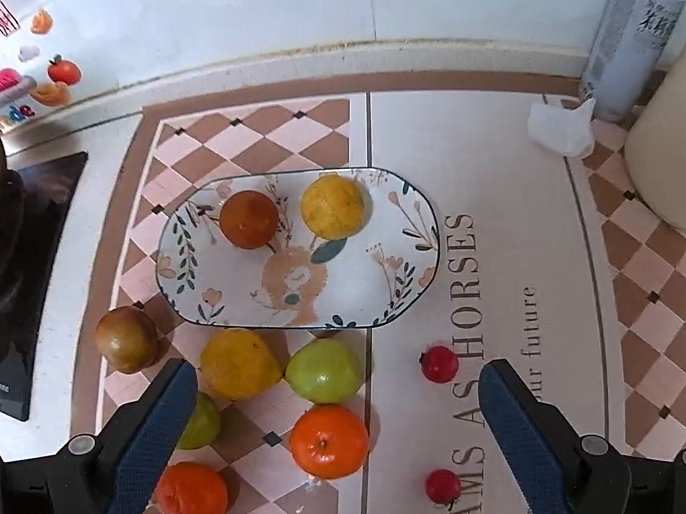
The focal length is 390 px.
To crop this photo so the brownish fruit @ <127, 340> is cut out but the dark orange fruit @ <248, 218> stays in, which side should be trimmed: left or right?
Answer: Left
Is it a mistake to think the crumpled tissue is smaller in real life than the patterned oval plate @ <377, 269>?
Answer: No
Suppose you set the patterned oval plate @ <377, 269> and the crumpled tissue one over the other. Which one could fully conceal the other beneath it, the patterned oval plate @ <377, 269> or the crumpled tissue?
Answer: The patterned oval plate
If I put my fingers on the left side of the yellow fruit @ <332, 204>, from the camera's view, are they between the yellow fruit @ <332, 204> and the crumpled tissue?
Answer: No
